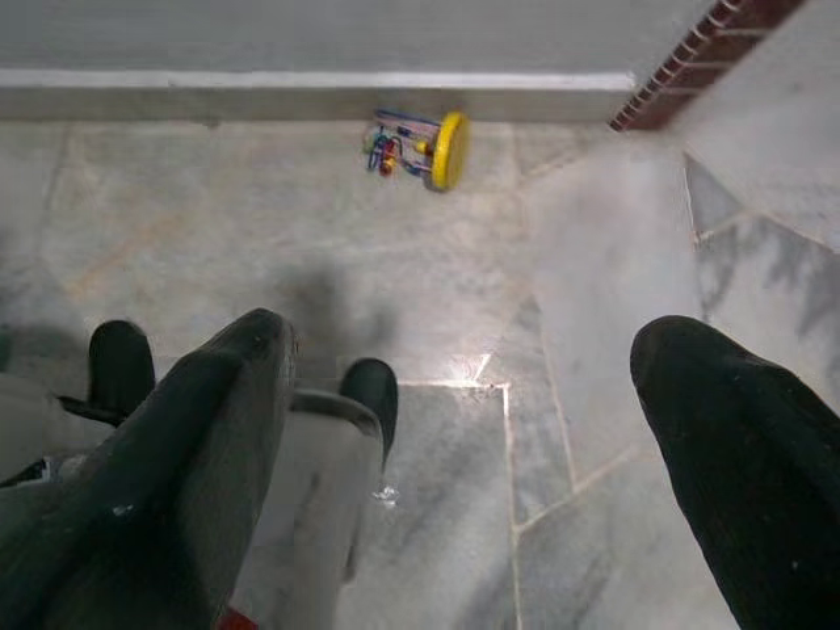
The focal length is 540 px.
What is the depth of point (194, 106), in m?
0.627
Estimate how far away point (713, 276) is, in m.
0.659
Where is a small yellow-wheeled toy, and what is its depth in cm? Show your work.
Pixel: (400, 143)
Opposite edges: (365, 150), (465, 151)
Apparent span = √((465 - 365)² + (151 - 150)²) = 100 px
Actual span ≈ 12.4 cm
Distance = focal length × actual span / apparent span = 540 × 12.4 / 100 = 67.0 cm
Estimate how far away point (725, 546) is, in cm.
7.3
